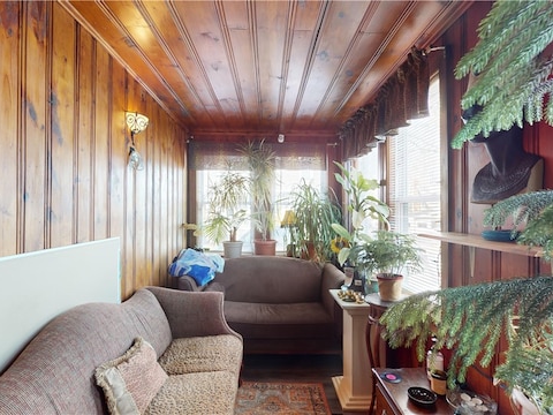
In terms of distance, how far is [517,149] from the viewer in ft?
3.96

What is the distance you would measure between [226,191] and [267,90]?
1.53m

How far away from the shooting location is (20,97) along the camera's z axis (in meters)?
1.30

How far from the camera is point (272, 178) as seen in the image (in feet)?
12.9

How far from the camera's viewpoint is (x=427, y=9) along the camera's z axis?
1566 mm

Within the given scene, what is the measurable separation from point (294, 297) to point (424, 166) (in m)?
2.00

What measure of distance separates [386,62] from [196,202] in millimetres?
2909

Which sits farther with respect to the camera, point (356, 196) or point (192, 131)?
point (192, 131)

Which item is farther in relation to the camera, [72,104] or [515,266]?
[72,104]

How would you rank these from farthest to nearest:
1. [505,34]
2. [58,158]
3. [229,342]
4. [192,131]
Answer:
[192,131], [229,342], [58,158], [505,34]

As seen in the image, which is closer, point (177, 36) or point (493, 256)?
point (493, 256)

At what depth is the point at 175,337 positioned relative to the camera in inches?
91.0

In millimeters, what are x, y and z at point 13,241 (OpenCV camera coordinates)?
(-1180, 152, 1265)

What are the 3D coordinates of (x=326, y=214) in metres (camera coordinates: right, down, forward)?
(0.61, 0.09, 3.55)

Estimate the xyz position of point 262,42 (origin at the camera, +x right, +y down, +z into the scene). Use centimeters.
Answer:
(-10, -108, 189)

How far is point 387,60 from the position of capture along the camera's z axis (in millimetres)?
2136

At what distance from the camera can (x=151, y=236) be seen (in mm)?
2831

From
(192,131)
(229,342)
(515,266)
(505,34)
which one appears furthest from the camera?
(192,131)

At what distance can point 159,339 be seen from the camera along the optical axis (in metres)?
2.05

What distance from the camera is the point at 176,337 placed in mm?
2309

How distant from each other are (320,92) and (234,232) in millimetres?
2039

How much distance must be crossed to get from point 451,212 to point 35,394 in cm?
209

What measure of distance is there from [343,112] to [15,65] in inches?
114
